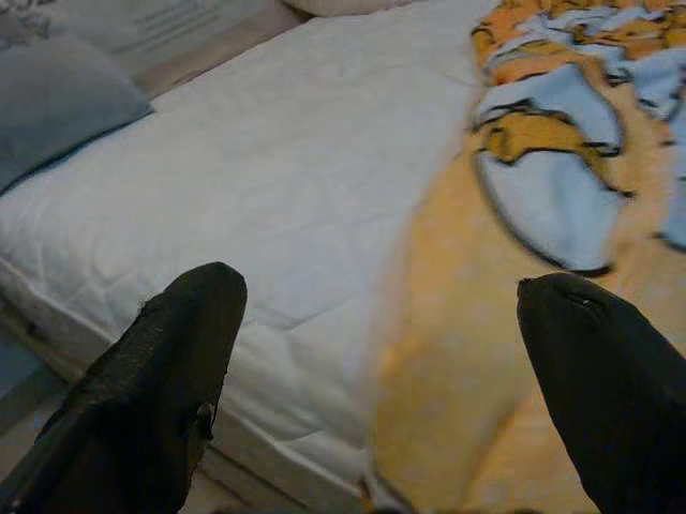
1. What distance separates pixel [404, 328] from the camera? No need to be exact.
Looks like 28 centimeters.
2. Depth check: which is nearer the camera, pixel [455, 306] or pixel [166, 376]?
Pretty sure it's pixel [166, 376].
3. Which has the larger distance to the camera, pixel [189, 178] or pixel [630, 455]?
I'd go with pixel [189, 178].
